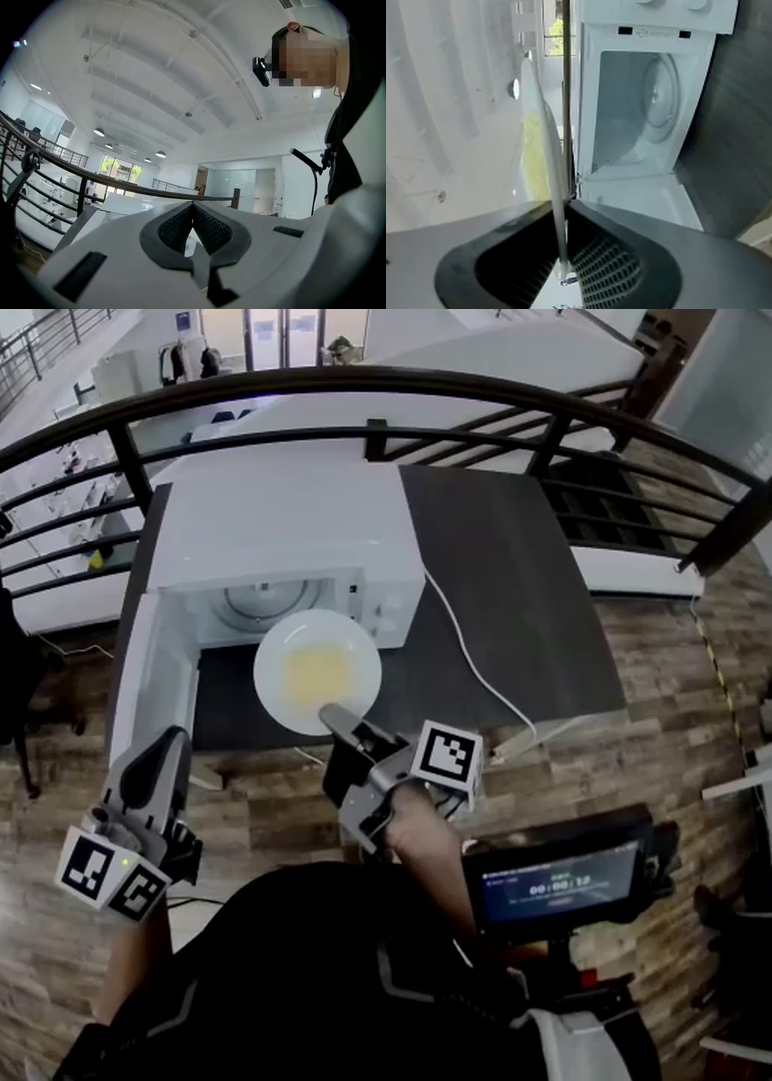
range to the spot at x=493, y=203: 4.1m
range to the microwave near x=651, y=86: 0.5m
range to the spot at x=459, y=105: 4.4m
range to the spot at x=418, y=68: 2.8m
